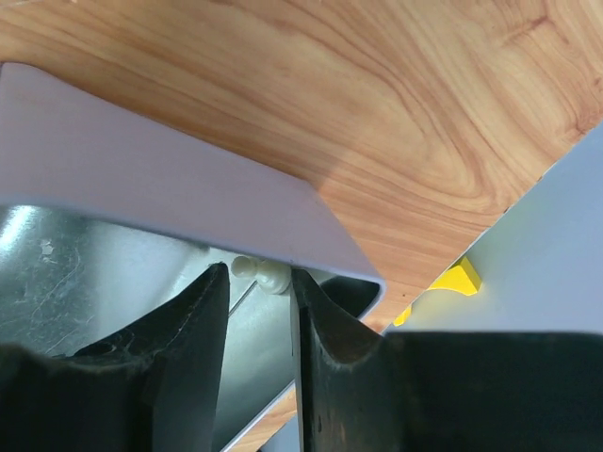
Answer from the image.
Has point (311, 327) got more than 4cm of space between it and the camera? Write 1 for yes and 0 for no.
1
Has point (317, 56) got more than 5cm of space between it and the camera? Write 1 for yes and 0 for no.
1
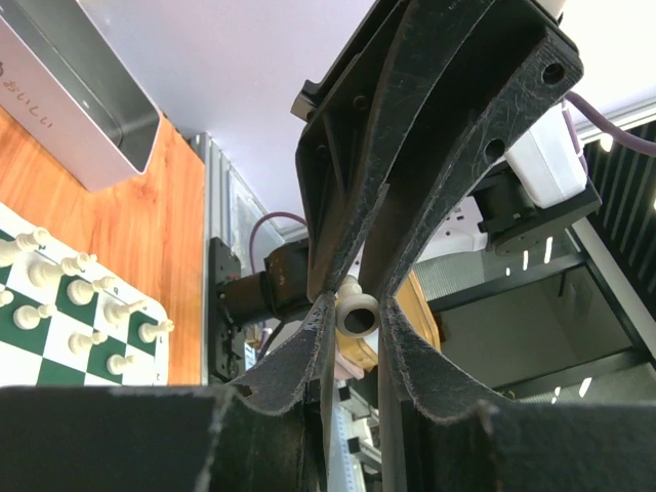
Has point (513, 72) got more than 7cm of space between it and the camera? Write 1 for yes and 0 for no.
1
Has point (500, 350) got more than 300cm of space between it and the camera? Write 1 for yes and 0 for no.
1
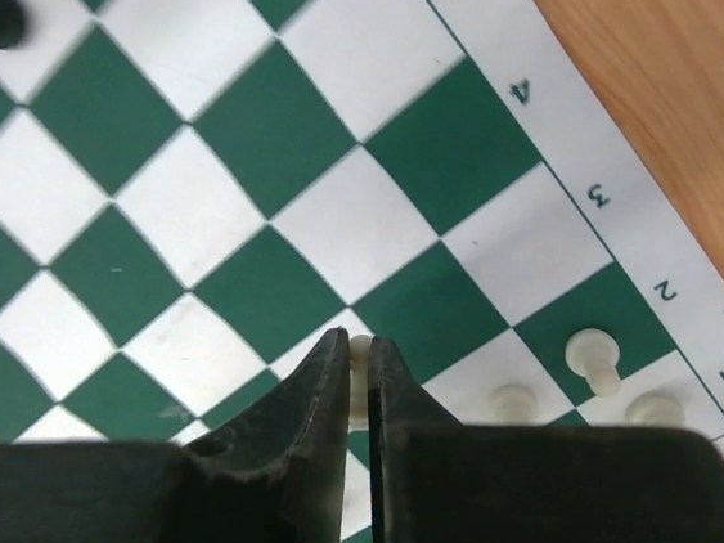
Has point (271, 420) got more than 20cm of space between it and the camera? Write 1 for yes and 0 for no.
0
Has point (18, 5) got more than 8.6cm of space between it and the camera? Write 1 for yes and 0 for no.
1
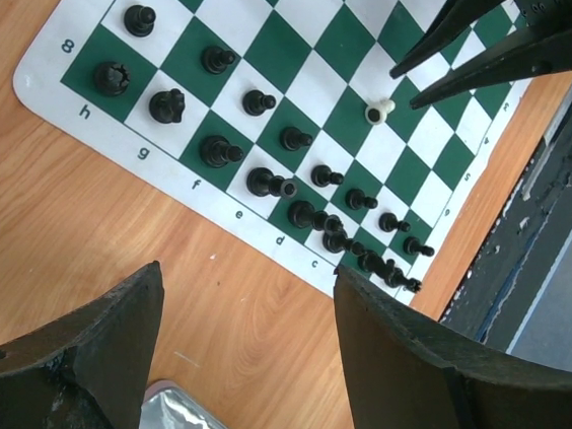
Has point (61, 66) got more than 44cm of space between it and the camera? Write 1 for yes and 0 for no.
0
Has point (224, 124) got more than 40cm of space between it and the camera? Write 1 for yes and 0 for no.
0
